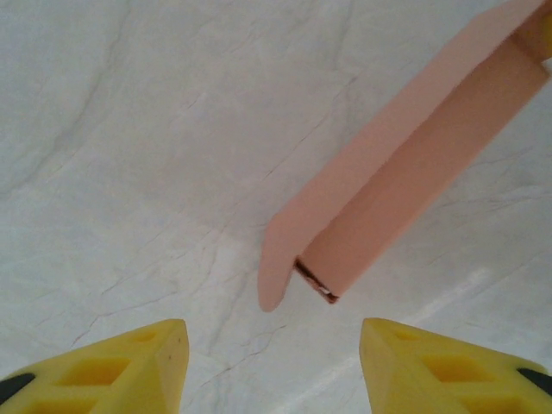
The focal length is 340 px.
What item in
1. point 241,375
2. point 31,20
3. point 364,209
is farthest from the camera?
point 31,20

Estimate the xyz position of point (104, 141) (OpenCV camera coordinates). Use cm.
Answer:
(-12.8, -5.1, 25.8)

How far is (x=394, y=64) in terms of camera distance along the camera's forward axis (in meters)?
0.262

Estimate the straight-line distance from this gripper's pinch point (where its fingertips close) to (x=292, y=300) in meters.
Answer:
0.159

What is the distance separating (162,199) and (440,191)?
0.189 m

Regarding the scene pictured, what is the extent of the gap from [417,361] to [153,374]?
0.053m

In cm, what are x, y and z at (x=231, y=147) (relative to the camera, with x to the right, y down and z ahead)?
(-3.0, -4.6, 25.8)

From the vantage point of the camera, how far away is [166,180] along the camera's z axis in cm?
25.6

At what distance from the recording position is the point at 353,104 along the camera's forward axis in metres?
0.260

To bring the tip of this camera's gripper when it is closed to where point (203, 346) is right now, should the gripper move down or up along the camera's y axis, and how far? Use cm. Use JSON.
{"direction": "down", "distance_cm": 6.6}

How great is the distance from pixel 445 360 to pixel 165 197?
8.74 inches

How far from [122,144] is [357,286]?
208mm

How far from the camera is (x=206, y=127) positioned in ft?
0.849

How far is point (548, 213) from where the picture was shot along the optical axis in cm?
25.2

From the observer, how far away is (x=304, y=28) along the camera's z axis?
26.5 centimetres

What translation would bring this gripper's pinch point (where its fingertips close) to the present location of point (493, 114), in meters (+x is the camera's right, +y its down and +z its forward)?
(0.100, -0.077, 0.058)

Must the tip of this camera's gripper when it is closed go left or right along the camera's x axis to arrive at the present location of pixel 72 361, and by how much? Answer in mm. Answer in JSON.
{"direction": "left", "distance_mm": 41}

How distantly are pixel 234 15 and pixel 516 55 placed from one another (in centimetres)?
20.0

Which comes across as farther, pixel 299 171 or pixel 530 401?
pixel 299 171

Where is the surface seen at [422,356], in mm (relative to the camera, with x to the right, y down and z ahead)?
(31, 30, 69)

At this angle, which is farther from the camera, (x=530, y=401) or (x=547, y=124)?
(x=547, y=124)

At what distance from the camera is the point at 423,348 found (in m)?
0.071

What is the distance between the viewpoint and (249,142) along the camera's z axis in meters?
0.258

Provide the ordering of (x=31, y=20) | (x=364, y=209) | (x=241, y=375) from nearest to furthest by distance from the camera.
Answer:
(x=364, y=209) → (x=241, y=375) → (x=31, y=20)

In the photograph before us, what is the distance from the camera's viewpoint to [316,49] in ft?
0.864

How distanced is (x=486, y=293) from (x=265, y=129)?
0.674 ft

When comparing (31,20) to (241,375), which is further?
(31,20)
